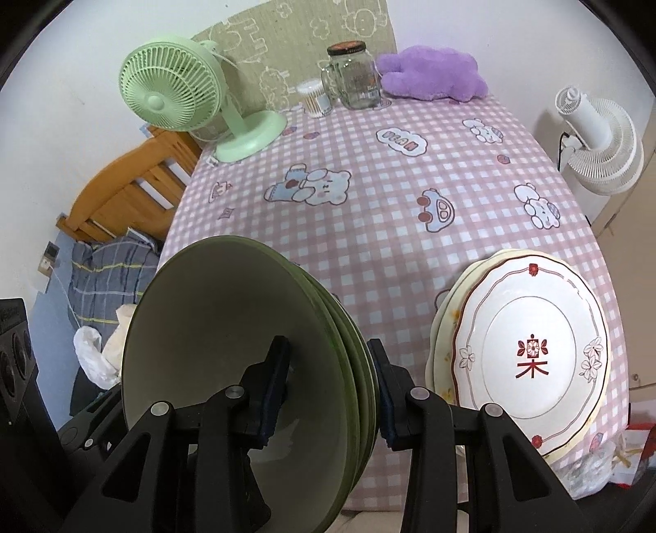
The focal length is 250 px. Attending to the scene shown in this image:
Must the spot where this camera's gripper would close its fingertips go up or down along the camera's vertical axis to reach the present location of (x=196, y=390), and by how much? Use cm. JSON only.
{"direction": "down", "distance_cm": 2.7}

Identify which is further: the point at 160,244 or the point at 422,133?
the point at 160,244

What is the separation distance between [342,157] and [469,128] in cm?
23.6

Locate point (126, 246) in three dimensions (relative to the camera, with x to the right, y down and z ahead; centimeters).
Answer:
(-80.9, -14.1, 78.4)

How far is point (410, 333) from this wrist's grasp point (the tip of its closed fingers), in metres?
0.136

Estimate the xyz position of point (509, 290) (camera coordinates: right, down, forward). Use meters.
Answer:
(0.163, 0.009, 0.182)

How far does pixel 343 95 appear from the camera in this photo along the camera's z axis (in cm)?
39.9

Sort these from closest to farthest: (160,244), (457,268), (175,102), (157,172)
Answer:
(457,268) → (175,102) → (157,172) → (160,244)

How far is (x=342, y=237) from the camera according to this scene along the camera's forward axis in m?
0.304

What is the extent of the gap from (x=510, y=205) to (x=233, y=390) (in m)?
0.355

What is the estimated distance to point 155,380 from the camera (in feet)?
0.361

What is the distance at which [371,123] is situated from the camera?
1.285 feet

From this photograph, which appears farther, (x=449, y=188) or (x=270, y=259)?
(x=449, y=188)

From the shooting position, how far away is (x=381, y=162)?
339mm

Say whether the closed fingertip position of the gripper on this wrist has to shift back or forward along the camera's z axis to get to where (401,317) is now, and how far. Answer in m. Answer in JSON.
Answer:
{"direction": "forward", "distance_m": 0.117}

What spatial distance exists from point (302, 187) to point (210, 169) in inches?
10.26

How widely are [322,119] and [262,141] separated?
12.8cm

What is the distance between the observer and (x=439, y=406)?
0.223 feet

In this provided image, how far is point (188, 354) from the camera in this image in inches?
4.87

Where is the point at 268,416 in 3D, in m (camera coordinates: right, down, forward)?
(-0.019, 0.044, 0.072)

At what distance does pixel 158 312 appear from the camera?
11.0cm

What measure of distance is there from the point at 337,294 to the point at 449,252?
13.5 cm

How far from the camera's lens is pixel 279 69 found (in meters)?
0.408

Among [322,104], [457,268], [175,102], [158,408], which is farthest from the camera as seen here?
[322,104]

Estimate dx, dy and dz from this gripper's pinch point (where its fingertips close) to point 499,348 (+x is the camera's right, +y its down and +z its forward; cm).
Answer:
(15.2, 2.3, 5.0)

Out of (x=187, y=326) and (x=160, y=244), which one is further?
(x=160, y=244)

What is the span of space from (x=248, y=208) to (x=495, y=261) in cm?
34.5
